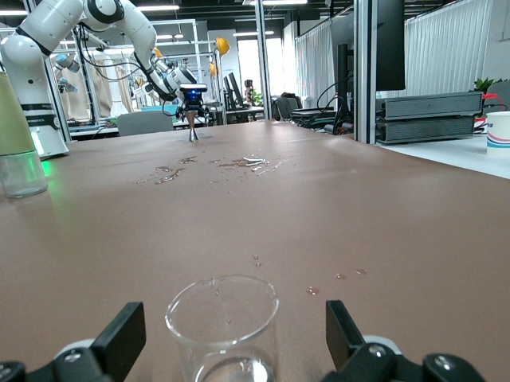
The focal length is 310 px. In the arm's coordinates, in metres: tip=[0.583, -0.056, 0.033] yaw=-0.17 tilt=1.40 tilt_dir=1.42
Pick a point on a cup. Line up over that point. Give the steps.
Cup: at (220, 320)
Where the gripper would land: (243, 363)
Offset right in the image ≈ -0.018 m
Offset up in the image ≈ 0.041 m
Image right, in the arm's axes = (cos(yaw), sin(yaw)) = (cos(-0.17), sin(-0.17)) = (0.986, -0.169)
Image up, in the arm's axes = (-sin(yaw), cos(yaw)) = (0.169, 0.986)
Move = offset right * image right + offset up * image up = -0.018 * (0.986, -0.169) + 0.041 * (0.169, 0.986) = (-0.011, 0.043) m
Goal = tip + move = (0.583, -0.056) + (-0.011, 0.043) = (0.572, -0.013) m
Distance to move = sqrt((-0.011)^2 + 0.043^2) = 0.044 m
Already lined up (within 0.02 m)? 0.044 >= 0.02, so no
